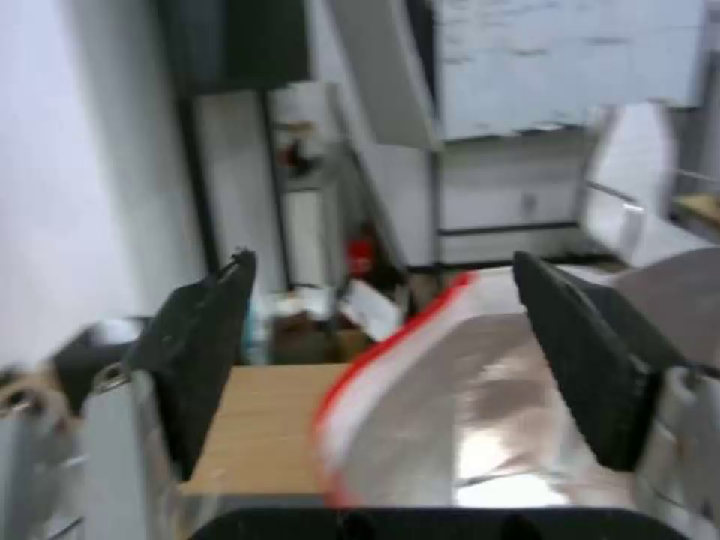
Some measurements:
est. distance pixel x=335, y=163 to pixel x=116, y=486 (feet): 7.5
more distant: pixel x=385, y=280 or pixel x=357, y=40: pixel x=385, y=280
dist pixel x=385, y=280 to pixel x=414, y=256 (feet): 1.3
